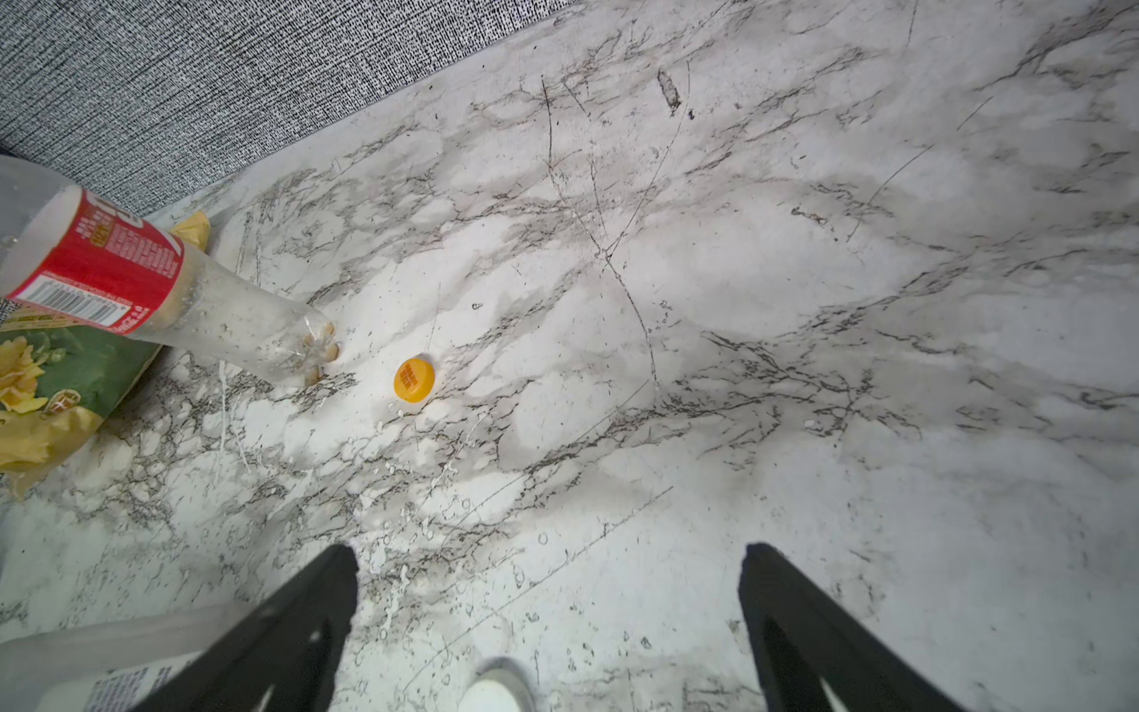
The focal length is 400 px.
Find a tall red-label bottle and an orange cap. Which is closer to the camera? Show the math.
Tall red-label bottle: at (123, 278), depth ≈ 20.8 cm
Orange cap: at (413, 381), depth ≈ 27.8 cm
Compare the depths: 20.8 < 27.8
Closer to the camera: tall red-label bottle
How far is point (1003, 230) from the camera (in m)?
0.19
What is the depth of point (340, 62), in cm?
45.7
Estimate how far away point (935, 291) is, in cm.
18.9
